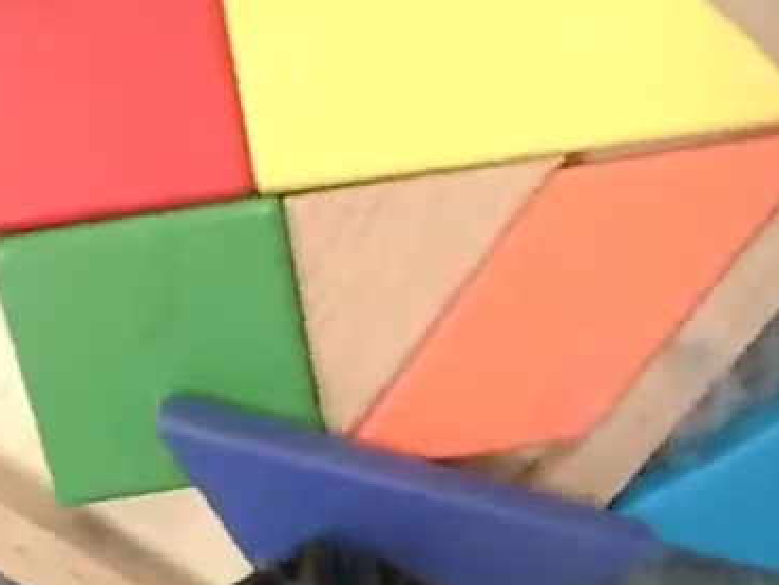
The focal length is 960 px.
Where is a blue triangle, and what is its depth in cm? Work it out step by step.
Location: (503, 548)
Endpoints: (185, 468), (600, 584)
Span in pixels = sqrt((600 - 185)^2 + (584 - 468)^2) = 431 px
Actual span ≈ 5.6 cm
Distance = focal length * actual span / span in pixels = 960 * 5.6 / 431 = 12.5 cm
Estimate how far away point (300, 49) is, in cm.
10.7
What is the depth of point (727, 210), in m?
0.12
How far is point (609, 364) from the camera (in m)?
0.12
